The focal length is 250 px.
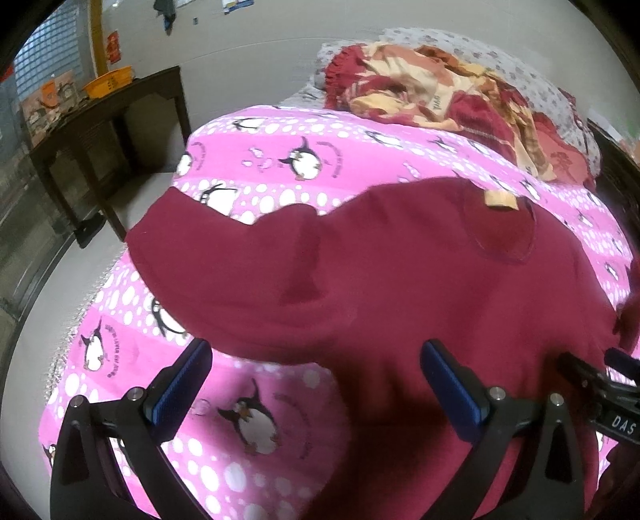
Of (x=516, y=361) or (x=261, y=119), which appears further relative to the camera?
(x=261, y=119)

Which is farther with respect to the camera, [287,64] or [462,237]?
[287,64]

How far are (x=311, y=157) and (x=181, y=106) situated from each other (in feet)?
5.178

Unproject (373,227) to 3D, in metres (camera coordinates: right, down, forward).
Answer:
(0.057, -0.042, 0.244)

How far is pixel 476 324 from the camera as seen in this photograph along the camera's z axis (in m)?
0.185

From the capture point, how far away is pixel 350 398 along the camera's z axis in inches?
6.60

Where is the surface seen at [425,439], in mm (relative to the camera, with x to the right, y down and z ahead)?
(81, 127, 138)

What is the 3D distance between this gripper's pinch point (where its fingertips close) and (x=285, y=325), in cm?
6.4

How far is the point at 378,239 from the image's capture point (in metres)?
0.238

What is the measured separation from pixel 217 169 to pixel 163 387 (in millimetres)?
298

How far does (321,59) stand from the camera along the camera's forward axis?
26.15 inches

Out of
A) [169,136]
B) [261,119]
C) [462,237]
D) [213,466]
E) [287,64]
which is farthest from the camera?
[169,136]

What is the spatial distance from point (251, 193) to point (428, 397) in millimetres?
279

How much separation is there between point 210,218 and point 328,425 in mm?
240

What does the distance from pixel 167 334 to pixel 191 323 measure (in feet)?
0.111

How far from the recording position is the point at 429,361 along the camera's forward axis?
0.322 feet

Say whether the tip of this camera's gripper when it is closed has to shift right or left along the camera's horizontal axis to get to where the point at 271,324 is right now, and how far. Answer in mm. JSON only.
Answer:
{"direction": "left", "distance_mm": 35}

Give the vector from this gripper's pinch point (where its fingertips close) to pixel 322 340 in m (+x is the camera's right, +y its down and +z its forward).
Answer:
(0.004, 0.022, 0.058)

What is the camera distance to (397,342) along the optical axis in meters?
0.185

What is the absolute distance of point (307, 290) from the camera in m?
0.206

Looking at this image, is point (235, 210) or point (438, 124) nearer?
point (235, 210)

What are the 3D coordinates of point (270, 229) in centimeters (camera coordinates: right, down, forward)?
(-4.5, -3.8, 23.3)

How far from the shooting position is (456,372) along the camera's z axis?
0.078 meters

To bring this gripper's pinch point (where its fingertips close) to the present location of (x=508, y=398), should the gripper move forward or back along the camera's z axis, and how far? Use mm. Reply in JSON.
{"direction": "back", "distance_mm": 75}

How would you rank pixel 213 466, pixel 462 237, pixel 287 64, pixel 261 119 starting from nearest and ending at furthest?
pixel 213 466
pixel 462 237
pixel 261 119
pixel 287 64

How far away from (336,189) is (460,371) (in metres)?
0.234

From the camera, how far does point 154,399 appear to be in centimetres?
6.0
